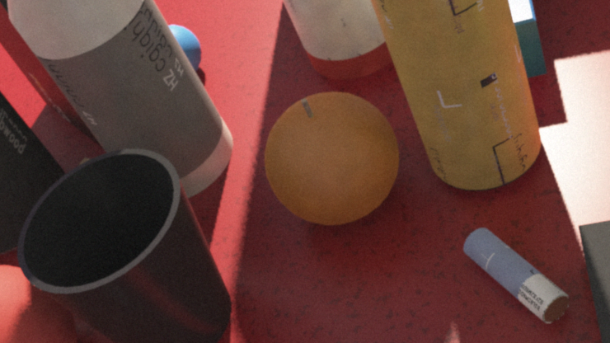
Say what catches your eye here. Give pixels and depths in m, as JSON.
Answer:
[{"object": "cup", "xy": [110, 232], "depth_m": 0.431}, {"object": "battery", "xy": [517, 275], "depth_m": 0.377}]

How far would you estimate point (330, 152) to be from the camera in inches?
15.94

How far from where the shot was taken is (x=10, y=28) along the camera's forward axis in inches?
19.43

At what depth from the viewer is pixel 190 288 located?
1.283 feet

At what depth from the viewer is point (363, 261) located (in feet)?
1.40

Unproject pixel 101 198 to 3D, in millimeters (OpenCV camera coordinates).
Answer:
(-94, 12, 421)

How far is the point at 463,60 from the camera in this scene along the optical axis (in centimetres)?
36.8

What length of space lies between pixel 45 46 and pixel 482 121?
0.662ft

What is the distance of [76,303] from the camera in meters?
0.37

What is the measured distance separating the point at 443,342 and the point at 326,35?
188 mm

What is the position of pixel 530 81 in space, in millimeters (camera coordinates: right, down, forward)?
(114, -46, 467)

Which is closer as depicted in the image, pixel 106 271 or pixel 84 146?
pixel 106 271

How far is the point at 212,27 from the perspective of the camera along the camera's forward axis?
1.958ft

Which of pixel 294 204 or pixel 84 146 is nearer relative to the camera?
pixel 294 204

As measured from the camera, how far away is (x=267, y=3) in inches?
23.34

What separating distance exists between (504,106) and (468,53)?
0.04m

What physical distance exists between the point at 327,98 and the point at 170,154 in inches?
3.88
